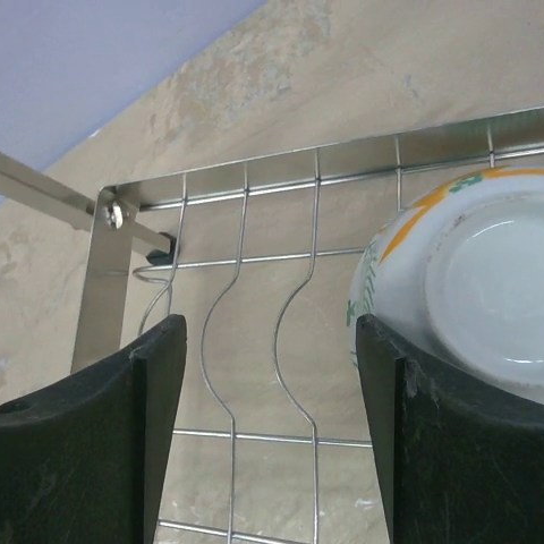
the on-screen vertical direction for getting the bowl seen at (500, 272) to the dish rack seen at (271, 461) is down
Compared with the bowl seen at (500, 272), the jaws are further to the left in the image.
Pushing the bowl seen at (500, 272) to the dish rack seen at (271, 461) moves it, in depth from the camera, farther
